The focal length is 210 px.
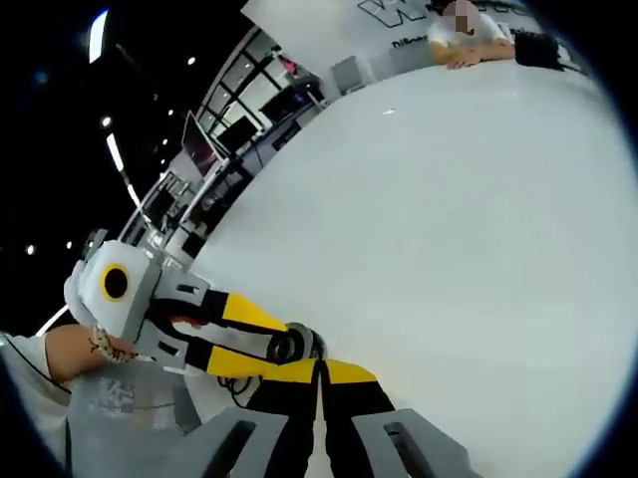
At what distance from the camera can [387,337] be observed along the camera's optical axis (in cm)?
11.6

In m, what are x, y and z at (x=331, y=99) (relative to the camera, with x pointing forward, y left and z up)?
(1.917, -0.120, 1.779)

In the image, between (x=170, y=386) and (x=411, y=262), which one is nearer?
(x=411, y=262)

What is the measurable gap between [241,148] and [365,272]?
2.838m

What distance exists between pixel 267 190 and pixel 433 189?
372 millimetres

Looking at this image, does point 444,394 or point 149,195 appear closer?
point 444,394

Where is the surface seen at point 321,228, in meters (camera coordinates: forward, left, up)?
(0.226, -0.001, 0.029)

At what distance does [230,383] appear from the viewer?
6.39 inches

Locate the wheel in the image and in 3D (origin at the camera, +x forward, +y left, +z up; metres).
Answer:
(296, 345), at (0.127, 0.016, -0.058)

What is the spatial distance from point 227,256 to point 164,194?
362.7 cm

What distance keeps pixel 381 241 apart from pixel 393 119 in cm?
28.9

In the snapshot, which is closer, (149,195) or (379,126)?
(379,126)

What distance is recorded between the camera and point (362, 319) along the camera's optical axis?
0.134 m

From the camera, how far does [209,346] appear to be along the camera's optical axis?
4.62 inches

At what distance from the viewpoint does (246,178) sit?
80.8 centimetres

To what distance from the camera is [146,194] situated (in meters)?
4.011

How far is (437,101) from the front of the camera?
266 mm

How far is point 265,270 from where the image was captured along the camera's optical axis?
0.808 feet
